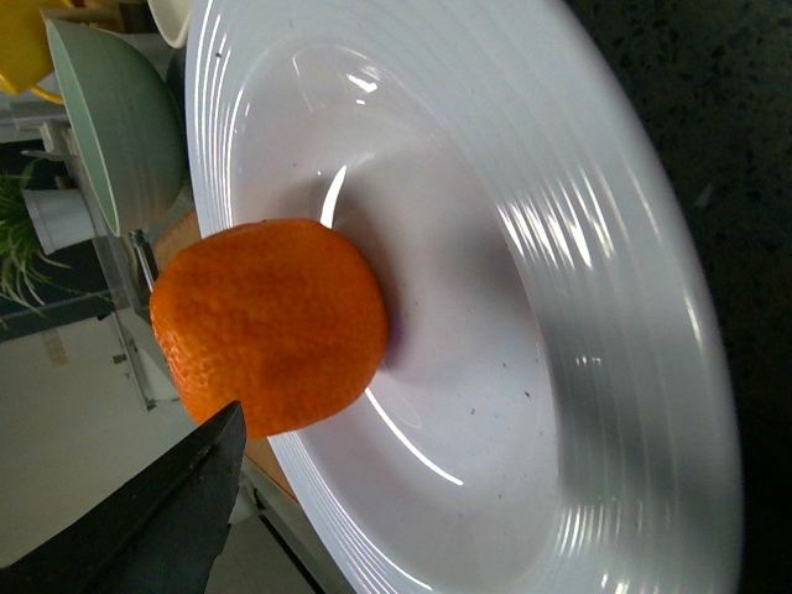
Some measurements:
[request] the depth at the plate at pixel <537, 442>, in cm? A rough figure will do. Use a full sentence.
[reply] The distance between the lens and the plate at pixel <537, 442> is 12 cm.
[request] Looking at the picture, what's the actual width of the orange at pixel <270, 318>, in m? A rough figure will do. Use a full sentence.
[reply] Width-wise, the orange at pixel <270, 318> comes in at 0.07 m.
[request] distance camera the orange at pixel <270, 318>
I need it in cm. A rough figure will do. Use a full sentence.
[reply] The orange at pixel <270, 318> has a depth from the camera of 13 cm.
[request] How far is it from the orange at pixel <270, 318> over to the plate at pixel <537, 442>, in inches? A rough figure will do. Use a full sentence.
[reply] distance from the orange at pixel <270, 318> to the plate at pixel <537, 442> is roughly 3 in
